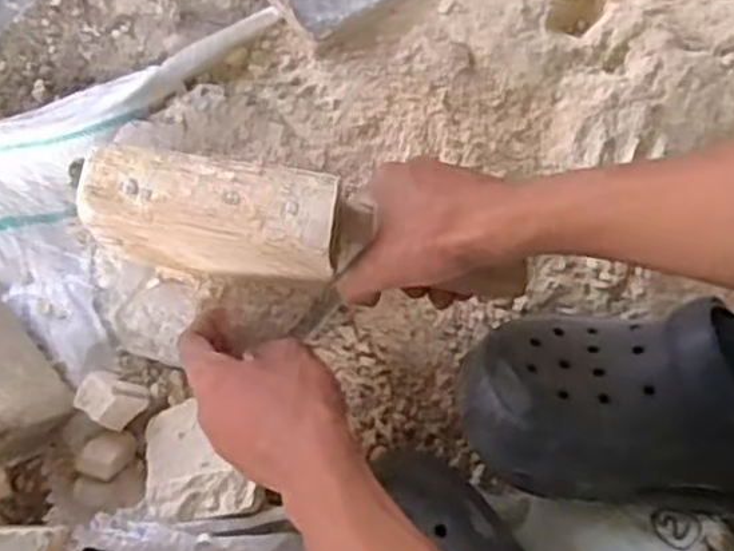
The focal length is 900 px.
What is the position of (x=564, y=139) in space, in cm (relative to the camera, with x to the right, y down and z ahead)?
(14.2, -9.8, 64.7)

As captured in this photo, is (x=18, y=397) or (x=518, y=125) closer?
(x=18, y=397)

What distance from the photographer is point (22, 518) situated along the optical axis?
0.612 meters

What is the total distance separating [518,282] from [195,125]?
0.252 m

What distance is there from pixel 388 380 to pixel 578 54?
10.98 inches

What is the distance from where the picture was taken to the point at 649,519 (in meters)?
0.580

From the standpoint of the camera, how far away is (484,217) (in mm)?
461

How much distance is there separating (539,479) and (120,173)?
30.7cm

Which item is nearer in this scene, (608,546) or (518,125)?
(608,546)

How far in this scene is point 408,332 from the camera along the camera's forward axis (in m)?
0.634

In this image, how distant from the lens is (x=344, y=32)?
669 mm

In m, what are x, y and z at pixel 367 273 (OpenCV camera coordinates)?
(0.000, -0.001, 0.500)

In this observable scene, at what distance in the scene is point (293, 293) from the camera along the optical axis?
596 millimetres

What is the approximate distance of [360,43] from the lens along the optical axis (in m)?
0.672

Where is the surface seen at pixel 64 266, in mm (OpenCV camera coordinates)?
(-217, -6, 641)

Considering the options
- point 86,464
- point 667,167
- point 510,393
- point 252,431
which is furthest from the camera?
point 86,464

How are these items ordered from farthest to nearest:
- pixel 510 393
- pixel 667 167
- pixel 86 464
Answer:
pixel 86 464 → pixel 510 393 → pixel 667 167

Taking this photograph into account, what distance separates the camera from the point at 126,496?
606mm

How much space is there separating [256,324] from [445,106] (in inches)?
8.36

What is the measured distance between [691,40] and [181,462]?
464 millimetres

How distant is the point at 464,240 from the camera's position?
473 millimetres

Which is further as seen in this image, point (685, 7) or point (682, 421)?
point (685, 7)

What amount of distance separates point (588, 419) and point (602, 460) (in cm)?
2.9
